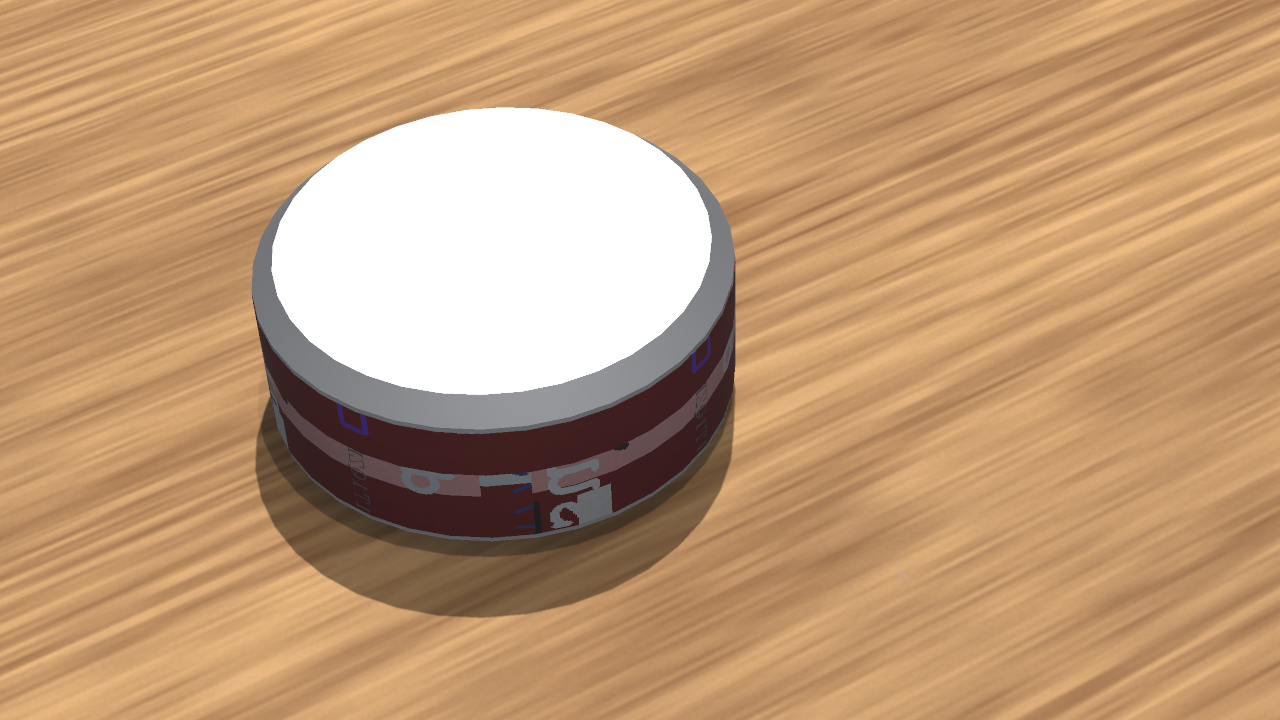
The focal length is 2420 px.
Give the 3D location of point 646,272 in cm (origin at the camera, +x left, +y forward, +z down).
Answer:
(-0.1, 41.6, -1.5)

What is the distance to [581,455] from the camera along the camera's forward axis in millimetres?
403

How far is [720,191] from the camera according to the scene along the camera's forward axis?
0.486 m

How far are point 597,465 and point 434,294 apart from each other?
0.041m

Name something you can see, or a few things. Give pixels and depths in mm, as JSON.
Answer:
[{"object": "can", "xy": [498, 323], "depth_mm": 407}]

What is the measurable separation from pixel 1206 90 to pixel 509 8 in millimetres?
152

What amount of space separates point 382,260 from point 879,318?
0.098 m

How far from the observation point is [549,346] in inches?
15.86

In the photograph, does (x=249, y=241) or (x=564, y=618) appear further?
(x=249, y=241)

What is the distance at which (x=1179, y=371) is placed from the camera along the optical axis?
44.5cm

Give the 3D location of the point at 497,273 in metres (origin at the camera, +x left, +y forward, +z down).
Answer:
(0.025, 0.417, -0.015)

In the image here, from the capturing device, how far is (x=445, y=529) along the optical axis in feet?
1.353

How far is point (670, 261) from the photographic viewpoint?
0.418 meters

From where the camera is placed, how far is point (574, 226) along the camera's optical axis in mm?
425

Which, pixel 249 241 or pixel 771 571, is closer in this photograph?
pixel 771 571

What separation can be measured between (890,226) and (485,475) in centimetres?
11.5

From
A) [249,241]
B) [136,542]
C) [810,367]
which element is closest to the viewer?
[136,542]

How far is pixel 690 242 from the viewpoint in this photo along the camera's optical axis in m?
0.421
